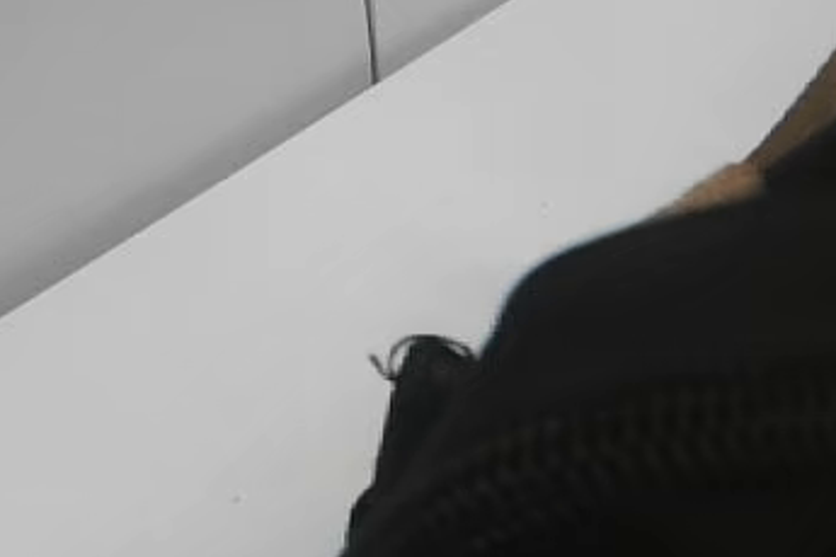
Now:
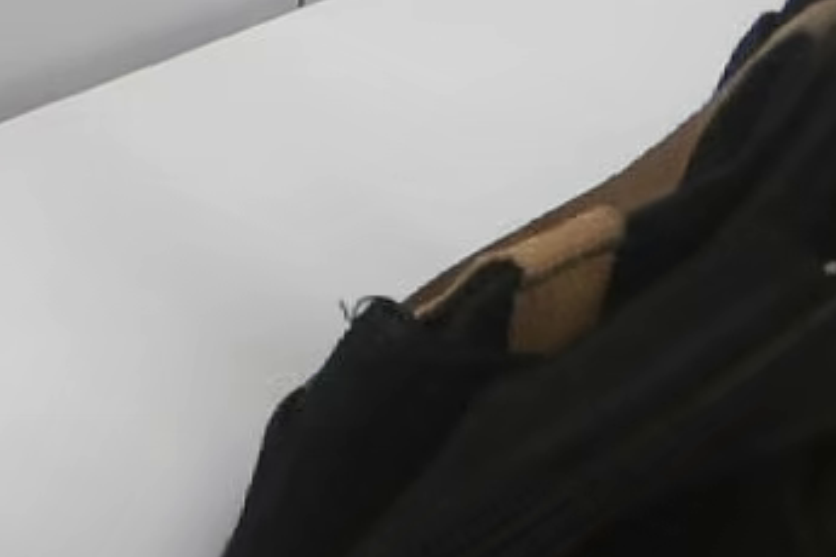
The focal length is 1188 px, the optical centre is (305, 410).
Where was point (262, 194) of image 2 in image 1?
[365, 286]
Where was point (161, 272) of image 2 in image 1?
[272, 394]
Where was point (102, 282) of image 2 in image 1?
[212, 419]
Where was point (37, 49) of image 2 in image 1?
[103, 203]
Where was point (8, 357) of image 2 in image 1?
[125, 524]
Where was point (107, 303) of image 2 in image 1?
[221, 441]
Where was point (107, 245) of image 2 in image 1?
[210, 380]
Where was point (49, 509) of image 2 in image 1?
out of view
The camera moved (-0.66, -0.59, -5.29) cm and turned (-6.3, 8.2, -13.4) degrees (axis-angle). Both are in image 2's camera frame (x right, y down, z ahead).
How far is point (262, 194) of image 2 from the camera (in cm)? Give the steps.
In image 1: (365, 286)
Lens distortion: small
Without the rotation = (365, 286) rotated by (6.3, -8.2, 13.4) degrees = (239, 150)
Shift in y = 150 − 194 = -44 px
Pixels from centre = 150 − 410 = -260 px
Depth = (focal length × move down − pixels from centre × move ahead) ÷ shift = (1188 × (-0.59) − (-260) × (-5.29)) ÷ (-44) = (-700.92 − 1375.4) ÷ (-44) = -2076.32 ÷ (-44) = 47.2 cm
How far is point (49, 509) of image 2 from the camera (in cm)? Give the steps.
In image 1: out of view, so can't triangulate
Depth by eye ≈ 35.7 cm
